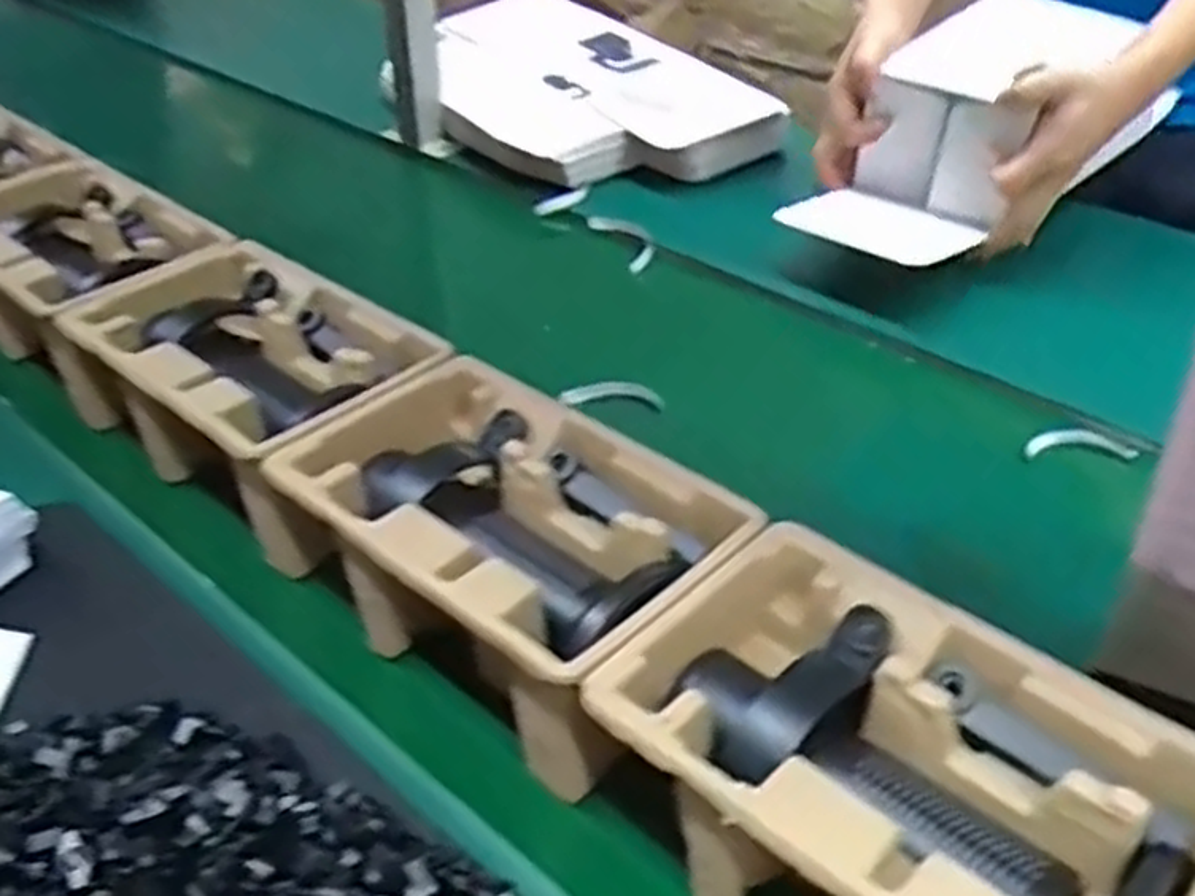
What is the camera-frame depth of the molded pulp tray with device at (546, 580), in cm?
59.2
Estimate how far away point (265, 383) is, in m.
0.665
